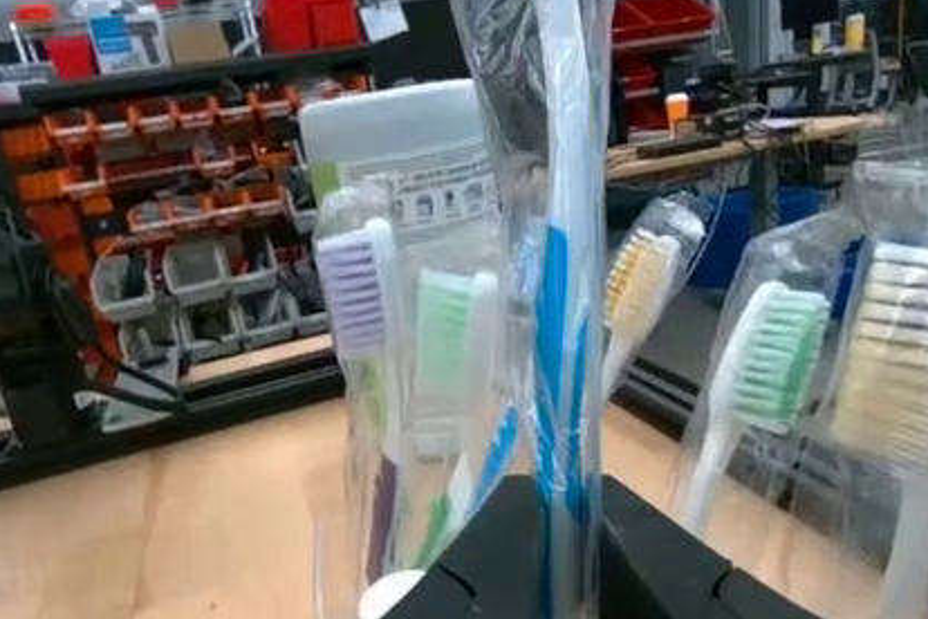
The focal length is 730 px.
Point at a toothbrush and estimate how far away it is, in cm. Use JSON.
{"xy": [763, 375], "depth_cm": 14.4}
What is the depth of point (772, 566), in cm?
31.0
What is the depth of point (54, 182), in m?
2.07
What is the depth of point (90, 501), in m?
0.47
